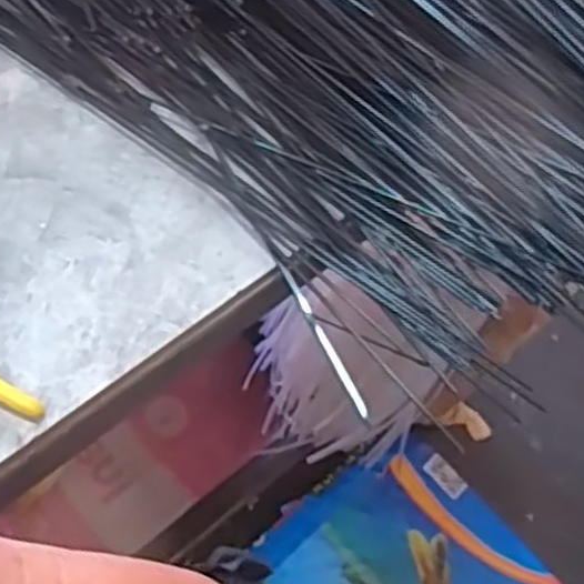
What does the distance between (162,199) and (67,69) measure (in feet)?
0.416

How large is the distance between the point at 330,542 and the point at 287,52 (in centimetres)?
82.4

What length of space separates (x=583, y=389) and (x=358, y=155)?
3.377ft

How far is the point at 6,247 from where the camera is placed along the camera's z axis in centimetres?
48.4

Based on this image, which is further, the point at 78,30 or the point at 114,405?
the point at 78,30

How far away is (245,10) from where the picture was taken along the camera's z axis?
0.586 metres

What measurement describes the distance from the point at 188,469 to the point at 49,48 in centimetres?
80.4

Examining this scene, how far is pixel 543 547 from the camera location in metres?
1.377

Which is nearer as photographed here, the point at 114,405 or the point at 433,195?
the point at 114,405

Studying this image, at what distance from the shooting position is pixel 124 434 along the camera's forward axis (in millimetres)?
1223

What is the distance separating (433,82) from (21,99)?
281 millimetres

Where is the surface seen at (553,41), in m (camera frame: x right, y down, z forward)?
(0.181, -0.178, 0.607)

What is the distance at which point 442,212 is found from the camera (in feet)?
1.833

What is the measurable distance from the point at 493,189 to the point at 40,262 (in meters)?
0.286

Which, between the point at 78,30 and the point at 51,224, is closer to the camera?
the point at 51,224

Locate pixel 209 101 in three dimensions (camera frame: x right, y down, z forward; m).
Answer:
(-0.058, -0.133, 0.572)

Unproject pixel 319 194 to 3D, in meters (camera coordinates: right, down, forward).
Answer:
(0.017, -0.065, 0.554)

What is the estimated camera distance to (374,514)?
1275 mm

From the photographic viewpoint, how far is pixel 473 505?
1316 mm

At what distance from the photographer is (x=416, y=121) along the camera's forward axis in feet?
1.860

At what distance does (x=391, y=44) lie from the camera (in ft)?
1.895
